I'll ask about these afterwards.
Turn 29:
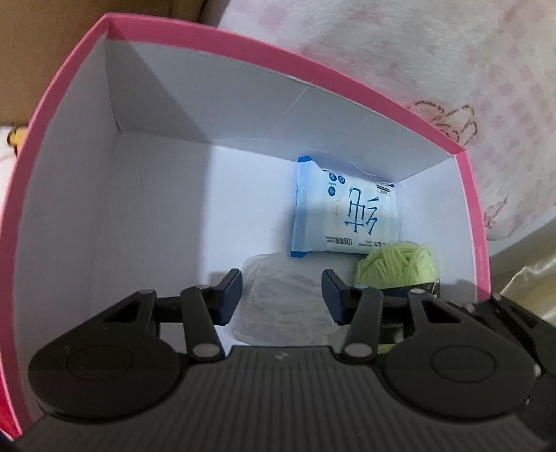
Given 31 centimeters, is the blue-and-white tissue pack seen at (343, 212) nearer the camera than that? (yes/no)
yes
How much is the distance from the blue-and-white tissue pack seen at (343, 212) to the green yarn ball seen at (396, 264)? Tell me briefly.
Roughly 5.9 centimeters in a straight line.
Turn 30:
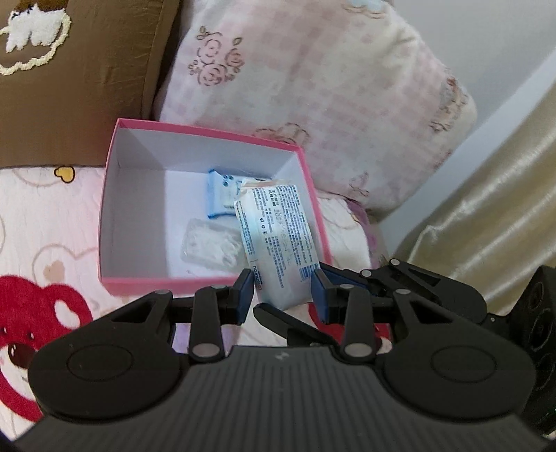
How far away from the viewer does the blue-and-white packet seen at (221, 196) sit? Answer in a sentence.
That's 39.8 centimeters.
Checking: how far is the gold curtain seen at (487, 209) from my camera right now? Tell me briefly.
52.8 centimeters.
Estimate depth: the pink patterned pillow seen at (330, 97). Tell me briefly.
Somewhere near 35.2 centimeters.
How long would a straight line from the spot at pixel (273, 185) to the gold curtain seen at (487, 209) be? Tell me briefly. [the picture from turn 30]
~66.3 centimeters
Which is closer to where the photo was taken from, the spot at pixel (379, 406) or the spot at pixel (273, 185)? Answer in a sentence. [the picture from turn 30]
The spot at pixel (379, 406) is closest.
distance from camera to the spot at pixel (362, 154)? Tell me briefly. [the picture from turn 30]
Estimated at 45.8 centimeters.
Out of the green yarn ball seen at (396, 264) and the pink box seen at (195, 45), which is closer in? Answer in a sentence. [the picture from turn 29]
The pink box is the nearer one.
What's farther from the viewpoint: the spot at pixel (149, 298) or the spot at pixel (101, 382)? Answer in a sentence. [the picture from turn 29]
That's the spot at pixel (149, 298).
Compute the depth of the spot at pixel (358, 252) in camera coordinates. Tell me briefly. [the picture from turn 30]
Around 50.8 centimeters.
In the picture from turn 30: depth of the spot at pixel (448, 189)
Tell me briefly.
Close to 76.9 centimeters.
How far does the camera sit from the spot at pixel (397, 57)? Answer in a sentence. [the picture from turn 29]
The depth is 11.8 centimeters.
